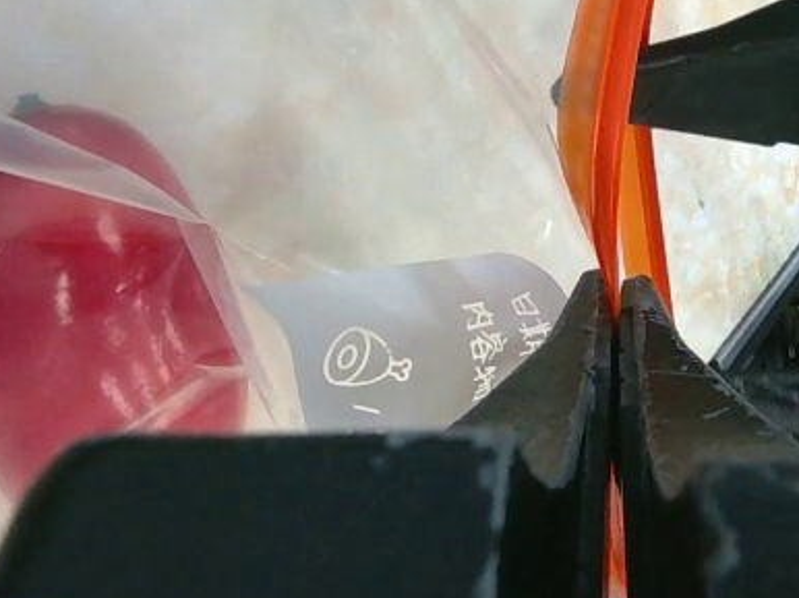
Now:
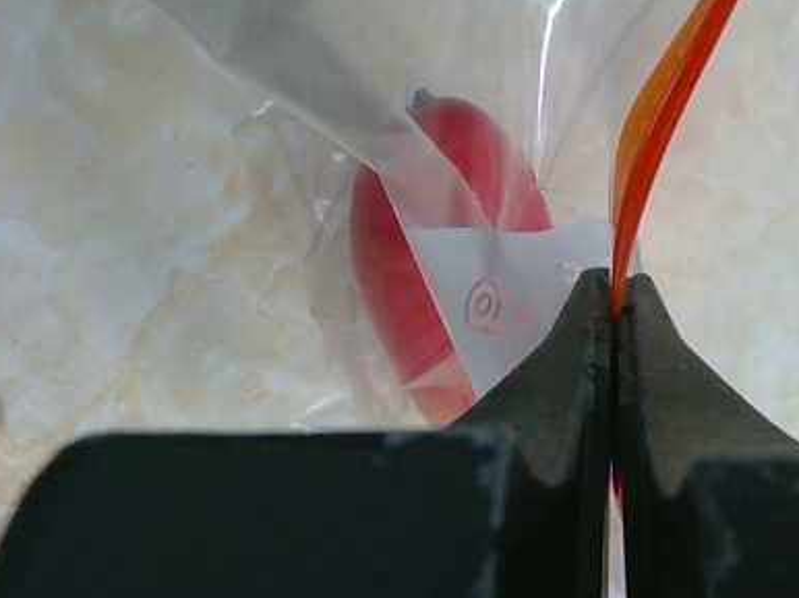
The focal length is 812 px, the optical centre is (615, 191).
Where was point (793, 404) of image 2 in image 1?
hidden
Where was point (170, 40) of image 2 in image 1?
out of view
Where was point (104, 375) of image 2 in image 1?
out of view
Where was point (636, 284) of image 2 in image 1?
on the gripper
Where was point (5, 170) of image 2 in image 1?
out of view
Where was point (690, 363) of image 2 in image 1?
on the gripper
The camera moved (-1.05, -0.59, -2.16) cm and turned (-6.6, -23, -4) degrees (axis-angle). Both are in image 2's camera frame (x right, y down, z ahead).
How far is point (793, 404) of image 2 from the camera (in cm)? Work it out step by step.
In image 1: hidden, so can't triangulate
Depth ~ 40.3 cm
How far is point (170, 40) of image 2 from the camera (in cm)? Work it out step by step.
In image 1: out of view, so can't triangulate
Depth ~ 28.1 cm
